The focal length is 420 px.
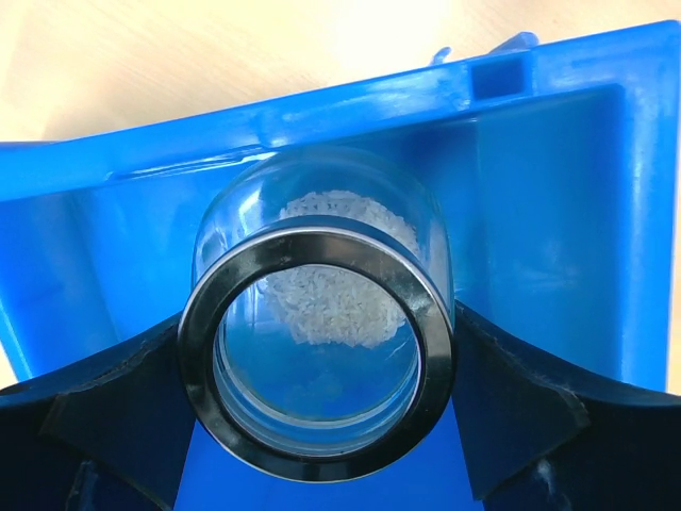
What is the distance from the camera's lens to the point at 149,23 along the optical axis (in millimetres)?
191

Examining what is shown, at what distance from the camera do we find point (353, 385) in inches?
4.98

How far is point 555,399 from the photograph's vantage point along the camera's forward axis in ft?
0.213

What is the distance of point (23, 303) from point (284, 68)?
0.152 meters

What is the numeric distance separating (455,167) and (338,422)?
13.0cm

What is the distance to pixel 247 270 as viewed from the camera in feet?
0.339

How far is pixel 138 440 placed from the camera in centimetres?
9.9

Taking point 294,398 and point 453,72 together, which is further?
point 294,398

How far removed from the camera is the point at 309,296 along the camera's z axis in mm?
125

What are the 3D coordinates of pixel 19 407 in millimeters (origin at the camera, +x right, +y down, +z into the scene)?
(-52, 24, 66)

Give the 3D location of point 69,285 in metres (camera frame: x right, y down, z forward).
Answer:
(-0.131, 0.013, 0.199)

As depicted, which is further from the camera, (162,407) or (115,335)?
(115,335)

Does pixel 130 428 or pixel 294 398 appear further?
pixel 294 398

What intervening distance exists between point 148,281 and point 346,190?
13.7 cm

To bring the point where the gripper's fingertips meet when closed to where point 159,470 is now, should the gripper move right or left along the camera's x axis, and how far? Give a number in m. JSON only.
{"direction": "left", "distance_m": 0.042}

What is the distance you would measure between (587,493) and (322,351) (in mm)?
79

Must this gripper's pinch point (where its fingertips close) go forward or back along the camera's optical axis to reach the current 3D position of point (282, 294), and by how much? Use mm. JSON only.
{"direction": "back", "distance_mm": 23}

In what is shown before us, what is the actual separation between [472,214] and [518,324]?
59 millimetres

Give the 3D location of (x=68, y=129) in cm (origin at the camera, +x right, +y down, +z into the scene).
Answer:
(-13.6, -6.4, 20.6)

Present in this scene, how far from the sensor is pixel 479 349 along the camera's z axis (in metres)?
0.103

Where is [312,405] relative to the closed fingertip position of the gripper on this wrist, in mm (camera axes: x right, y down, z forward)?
(-4, 24, -24)

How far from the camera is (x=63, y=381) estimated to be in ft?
0.279

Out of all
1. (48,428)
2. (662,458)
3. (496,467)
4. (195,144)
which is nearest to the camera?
(662,458)

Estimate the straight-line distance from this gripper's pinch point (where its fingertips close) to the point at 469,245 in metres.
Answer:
0.093

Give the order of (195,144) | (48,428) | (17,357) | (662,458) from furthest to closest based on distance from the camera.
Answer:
(17,357), (195,144), (48,428), (662,458)

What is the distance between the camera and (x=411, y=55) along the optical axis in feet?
0.624

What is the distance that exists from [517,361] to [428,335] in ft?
0.077
